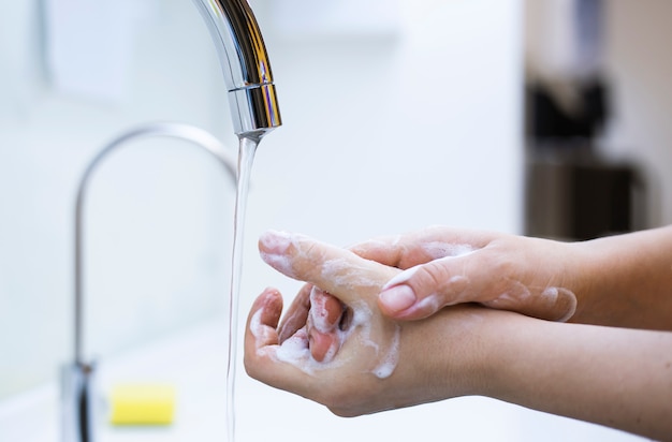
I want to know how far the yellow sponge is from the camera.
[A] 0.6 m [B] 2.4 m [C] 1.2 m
[C]
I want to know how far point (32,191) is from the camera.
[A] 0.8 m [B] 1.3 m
[B]
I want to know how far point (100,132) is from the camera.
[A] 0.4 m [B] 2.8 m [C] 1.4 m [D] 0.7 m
[C]
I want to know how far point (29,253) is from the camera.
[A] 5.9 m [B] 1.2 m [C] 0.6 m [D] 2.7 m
[B]
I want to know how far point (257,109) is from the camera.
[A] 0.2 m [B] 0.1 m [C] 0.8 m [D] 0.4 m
[C]
